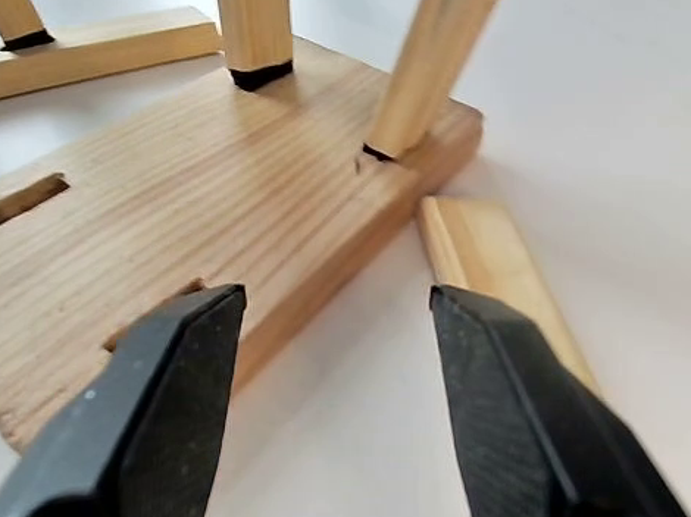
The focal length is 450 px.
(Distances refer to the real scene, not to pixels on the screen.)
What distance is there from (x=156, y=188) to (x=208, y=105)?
0.206ft

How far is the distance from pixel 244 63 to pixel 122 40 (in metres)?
0.11

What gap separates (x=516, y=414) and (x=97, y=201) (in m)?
0.17

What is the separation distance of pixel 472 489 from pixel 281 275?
94 mm

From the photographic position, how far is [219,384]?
0.285ft

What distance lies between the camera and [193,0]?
35.0cm

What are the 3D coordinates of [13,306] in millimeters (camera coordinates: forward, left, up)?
(140, 102, -15)

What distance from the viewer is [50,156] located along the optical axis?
0.624ft

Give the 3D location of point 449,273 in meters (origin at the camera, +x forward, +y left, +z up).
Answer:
(0.166, -0.039, -0.006)

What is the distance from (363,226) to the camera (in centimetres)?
16.9

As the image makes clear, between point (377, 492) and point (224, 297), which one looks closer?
point (224, 297)

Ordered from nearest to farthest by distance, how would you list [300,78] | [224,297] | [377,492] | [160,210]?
[224,297] → [377,492] → [160,210] → [300,78]

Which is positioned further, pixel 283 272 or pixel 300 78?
pixel 300 78

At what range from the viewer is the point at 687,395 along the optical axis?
0.501 ft

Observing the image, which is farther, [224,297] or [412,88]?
[412,88]

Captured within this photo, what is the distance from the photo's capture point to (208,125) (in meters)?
0.21

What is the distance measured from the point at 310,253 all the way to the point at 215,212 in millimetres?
41

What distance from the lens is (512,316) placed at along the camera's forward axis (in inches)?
3.05

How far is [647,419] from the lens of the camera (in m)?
0.15

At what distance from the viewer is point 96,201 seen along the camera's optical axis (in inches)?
6.74

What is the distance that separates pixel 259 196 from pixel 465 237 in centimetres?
8.3

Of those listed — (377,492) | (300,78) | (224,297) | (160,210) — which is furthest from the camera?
(300,78)

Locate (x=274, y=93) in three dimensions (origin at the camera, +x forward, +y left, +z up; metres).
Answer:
(0.227, 0.036, 0.083)
